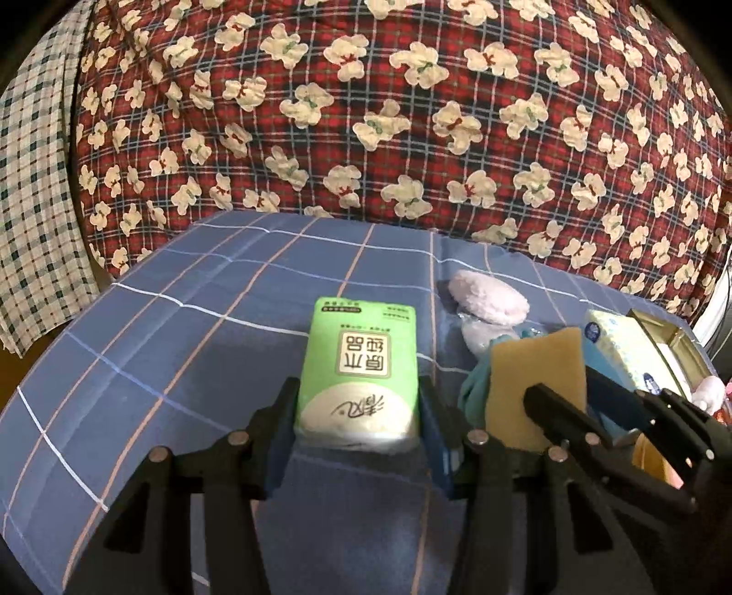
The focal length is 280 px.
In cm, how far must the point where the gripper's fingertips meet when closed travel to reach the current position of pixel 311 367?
3.0

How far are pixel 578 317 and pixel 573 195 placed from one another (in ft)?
0.66

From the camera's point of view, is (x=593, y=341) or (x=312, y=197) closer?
(x=593, y=341)

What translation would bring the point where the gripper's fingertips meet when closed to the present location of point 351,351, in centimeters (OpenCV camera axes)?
(-0.3, -1.9, -1.5)

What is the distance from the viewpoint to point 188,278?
0.26m

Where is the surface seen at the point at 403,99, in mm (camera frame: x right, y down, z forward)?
(59, -278, 283)

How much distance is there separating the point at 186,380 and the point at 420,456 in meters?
0.16

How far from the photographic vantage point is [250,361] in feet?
0.62

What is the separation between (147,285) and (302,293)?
182mm

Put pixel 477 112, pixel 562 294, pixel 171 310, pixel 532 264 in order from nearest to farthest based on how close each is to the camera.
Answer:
pixel 171 310 < pixel 477 112 < pixel 562 294 < pixel 532 264

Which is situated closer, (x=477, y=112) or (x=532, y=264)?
(x=477, y=112)

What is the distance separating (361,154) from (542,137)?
268 mm

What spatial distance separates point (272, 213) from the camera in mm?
433

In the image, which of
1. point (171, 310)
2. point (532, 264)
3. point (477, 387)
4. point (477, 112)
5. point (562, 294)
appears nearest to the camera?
point (477, 387)

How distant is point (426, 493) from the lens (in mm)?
127

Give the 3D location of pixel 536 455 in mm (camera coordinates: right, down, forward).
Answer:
(56, 45, 66)

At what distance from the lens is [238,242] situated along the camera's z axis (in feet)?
1.11

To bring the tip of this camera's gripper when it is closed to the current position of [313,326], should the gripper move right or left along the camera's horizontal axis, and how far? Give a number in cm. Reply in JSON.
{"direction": "left", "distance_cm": 2.0}

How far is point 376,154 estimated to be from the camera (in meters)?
0.34

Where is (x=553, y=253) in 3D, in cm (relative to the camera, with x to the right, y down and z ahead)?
(34.4, -10.4, 39.8)

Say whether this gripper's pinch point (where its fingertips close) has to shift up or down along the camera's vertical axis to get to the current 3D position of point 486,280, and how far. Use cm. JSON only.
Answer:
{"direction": "up", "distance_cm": 6.5}

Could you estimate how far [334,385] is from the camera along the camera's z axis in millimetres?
105

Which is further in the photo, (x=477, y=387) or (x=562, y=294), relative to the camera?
(x=562, y=294)

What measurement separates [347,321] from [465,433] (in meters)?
0.07

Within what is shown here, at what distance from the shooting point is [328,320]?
0.413ft

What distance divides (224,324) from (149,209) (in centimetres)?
48.5

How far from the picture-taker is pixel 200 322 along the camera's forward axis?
0.21 meters
